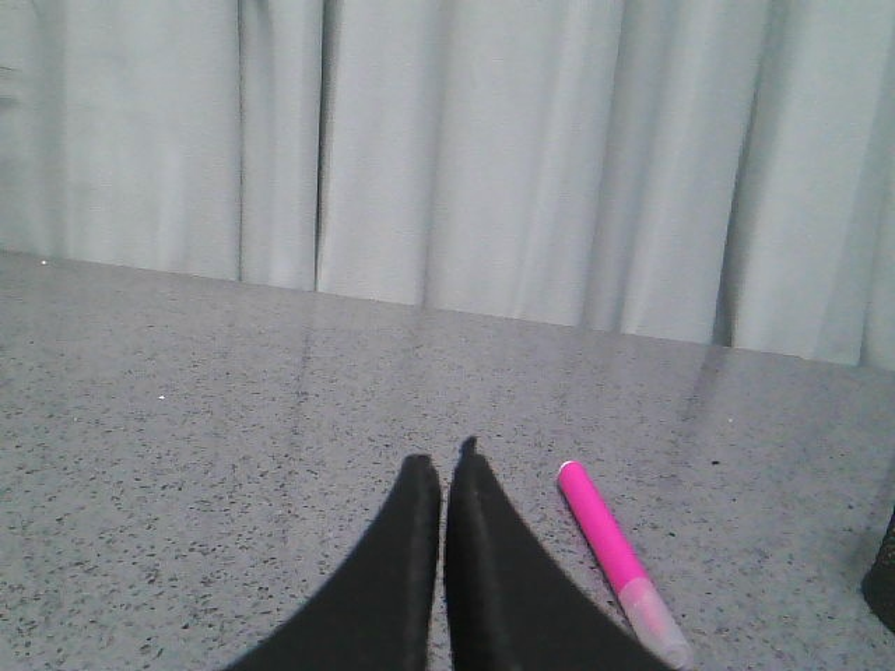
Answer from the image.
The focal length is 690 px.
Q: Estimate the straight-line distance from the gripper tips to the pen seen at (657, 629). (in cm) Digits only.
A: 18.5
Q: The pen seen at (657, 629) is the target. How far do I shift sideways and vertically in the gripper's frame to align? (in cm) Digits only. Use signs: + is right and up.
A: (8.0, -13.1)
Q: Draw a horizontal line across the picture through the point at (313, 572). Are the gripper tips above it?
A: yes
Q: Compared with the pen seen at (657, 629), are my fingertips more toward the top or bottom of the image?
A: top
